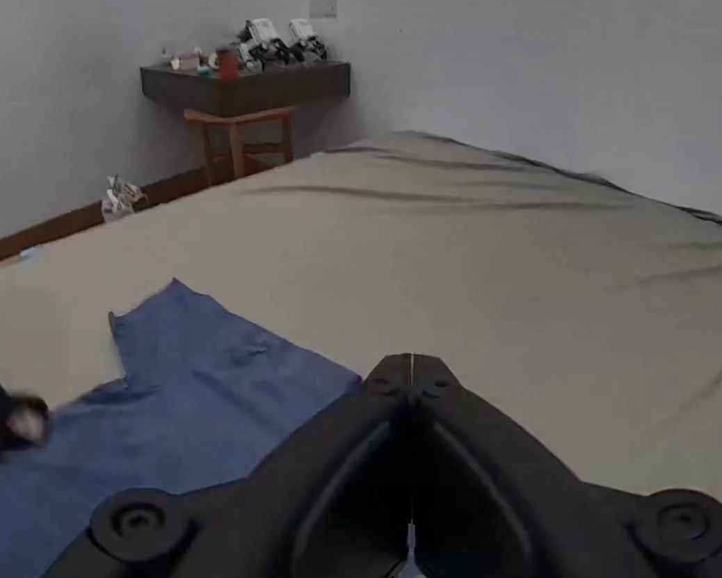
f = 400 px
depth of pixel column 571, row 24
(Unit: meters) That's 0.829 m.
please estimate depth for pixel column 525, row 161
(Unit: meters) The depth is 1.143 m.
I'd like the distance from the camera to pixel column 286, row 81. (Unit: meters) Somewhere near 1.284 m.
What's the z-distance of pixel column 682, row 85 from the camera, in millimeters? It's 707 mm away.
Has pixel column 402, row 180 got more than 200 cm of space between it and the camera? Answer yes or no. no
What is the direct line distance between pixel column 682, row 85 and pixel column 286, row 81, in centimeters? ~130.4 cm
